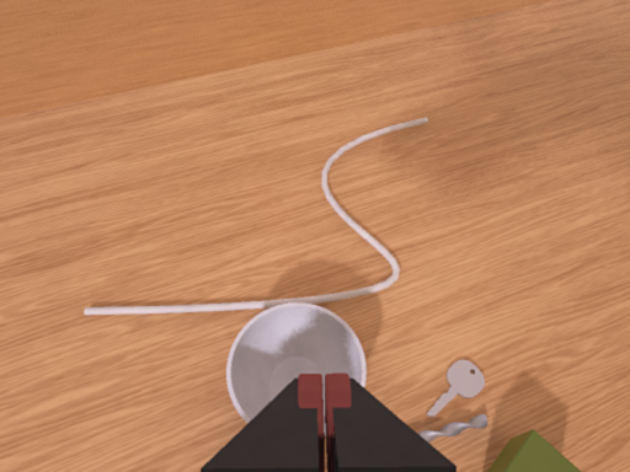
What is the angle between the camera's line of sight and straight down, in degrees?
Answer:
~34 degrees
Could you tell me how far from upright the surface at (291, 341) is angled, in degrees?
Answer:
~47 degrees
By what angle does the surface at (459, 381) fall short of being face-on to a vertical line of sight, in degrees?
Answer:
~0 degrees
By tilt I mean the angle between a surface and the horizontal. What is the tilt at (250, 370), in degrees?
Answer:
~50 degrees
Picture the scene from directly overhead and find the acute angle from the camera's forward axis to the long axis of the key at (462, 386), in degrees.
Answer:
~48 degrees
